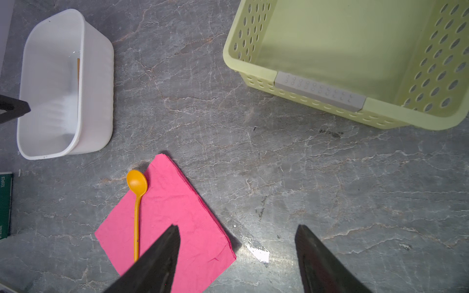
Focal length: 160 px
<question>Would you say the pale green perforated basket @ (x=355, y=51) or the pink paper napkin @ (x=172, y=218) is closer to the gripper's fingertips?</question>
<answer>the pink paper napkin</answer>
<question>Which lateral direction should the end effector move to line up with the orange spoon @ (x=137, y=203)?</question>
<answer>left</answer>
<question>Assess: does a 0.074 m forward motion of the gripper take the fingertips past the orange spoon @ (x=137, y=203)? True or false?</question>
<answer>false</answer>
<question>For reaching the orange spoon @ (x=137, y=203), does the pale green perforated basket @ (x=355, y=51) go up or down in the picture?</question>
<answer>down</answer>
